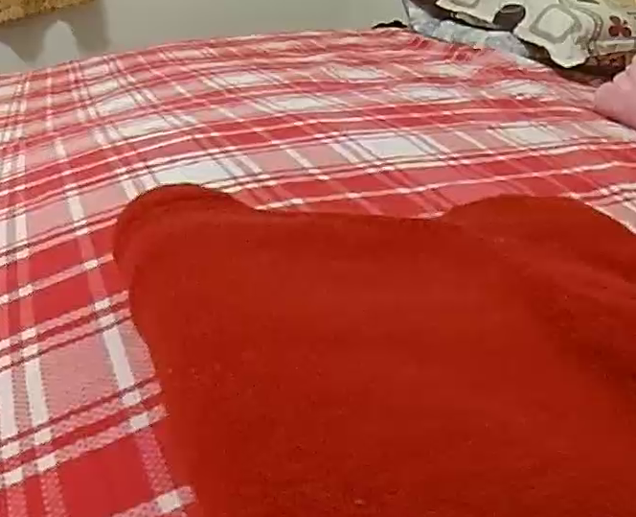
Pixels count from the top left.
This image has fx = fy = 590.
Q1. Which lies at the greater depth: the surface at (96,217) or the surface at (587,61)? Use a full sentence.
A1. Of the surface at (96,217) and the surface at (587,61), the more distant from the viewpoint is the surface at (587,61).

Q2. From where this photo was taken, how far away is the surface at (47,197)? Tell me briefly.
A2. The surface at (47,197) sits 34.2 cm from the camera.

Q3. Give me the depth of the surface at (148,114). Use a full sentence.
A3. The z-distance from the camera to the surface at (148,114) is 50.7 cm.

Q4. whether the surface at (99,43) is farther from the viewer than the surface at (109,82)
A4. Yes.

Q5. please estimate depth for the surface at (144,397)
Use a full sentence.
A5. The z-distance from the camera to the surface at (144,397) is 18.8 cm.

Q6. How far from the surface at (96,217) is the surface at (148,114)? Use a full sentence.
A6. The distance separating the surface at (148,114) and the surface at (96,217) is roughly 22.7 cm.

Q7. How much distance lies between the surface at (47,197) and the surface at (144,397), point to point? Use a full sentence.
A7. The direct distance between the surface at (47,197) and the surface at (144,397) works out to 21.0 cm.

